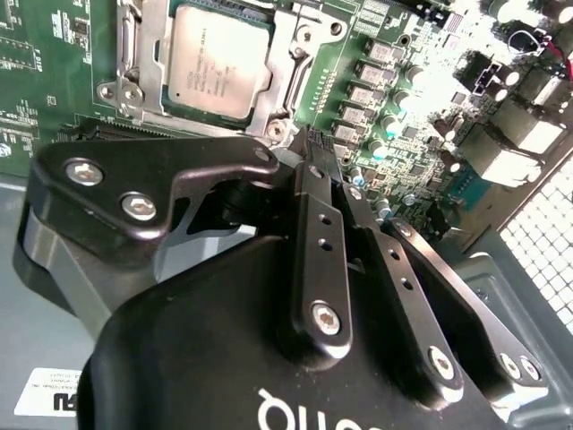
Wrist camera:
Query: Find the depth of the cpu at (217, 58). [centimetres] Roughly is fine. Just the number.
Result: 15
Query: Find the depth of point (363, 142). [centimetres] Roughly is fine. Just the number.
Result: 20
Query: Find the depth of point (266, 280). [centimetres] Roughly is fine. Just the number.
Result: 8
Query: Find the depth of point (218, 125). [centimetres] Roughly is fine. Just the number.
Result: 18
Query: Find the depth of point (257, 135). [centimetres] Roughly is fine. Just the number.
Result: 18
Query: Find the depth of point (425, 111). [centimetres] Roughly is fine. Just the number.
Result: 19
